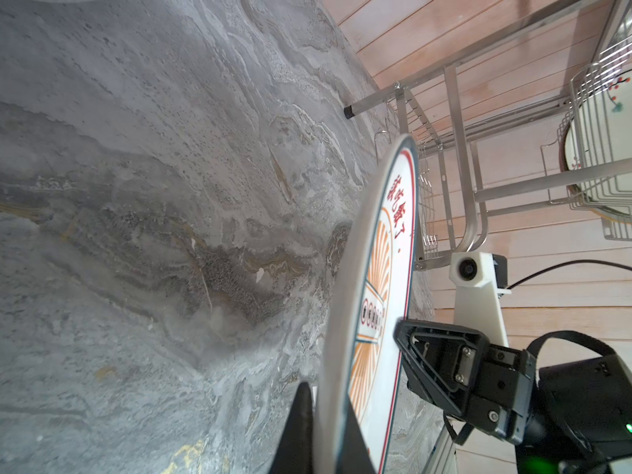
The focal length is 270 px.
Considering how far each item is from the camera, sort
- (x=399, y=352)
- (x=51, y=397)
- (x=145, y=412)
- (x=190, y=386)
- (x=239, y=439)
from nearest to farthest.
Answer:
(x=51, y=397)
(x=145, y=412)
(x=190, y=386)
(x=239, y=439)
(x=399, y=352)

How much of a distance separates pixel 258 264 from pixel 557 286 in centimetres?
75.2

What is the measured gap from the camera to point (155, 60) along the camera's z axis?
0.181 m

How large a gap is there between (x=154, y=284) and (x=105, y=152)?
7.3 centimetres

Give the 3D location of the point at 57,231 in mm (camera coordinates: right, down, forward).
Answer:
(-122, -3, 129)

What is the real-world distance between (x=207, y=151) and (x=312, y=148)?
0.142 meters

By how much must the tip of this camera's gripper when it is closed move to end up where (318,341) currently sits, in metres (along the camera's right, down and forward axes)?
(0.001, 0.050, 0.186)

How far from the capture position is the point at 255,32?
0.264 meters

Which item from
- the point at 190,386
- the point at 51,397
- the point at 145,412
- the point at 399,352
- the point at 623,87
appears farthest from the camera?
the point at 623,87

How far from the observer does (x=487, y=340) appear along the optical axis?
218 millimetres

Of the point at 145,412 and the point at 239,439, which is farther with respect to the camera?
the point at 239,439

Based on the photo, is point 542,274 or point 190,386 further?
point 542,274

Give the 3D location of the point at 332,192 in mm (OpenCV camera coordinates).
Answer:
(22, -52, 340)

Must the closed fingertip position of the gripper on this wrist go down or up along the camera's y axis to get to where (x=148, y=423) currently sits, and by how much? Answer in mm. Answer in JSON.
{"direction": "down", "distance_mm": 43}

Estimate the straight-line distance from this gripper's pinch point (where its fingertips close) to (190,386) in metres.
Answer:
0.115

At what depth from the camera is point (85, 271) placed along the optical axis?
5.29 inches

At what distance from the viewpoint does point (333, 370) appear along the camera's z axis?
65 mm

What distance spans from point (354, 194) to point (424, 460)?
491 millimetres

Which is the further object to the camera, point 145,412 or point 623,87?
point 623,87

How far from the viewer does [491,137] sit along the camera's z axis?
0.722 m

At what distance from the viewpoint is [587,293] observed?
592 mm

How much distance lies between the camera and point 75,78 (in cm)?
14.4

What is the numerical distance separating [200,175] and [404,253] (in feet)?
0.508

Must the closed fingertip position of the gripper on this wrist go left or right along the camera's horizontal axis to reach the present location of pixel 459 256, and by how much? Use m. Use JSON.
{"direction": "right", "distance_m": 0.141}

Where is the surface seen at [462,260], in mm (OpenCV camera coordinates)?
(145, 22, 258)

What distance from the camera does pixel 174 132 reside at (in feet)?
0.600

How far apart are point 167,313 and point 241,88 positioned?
0.182m
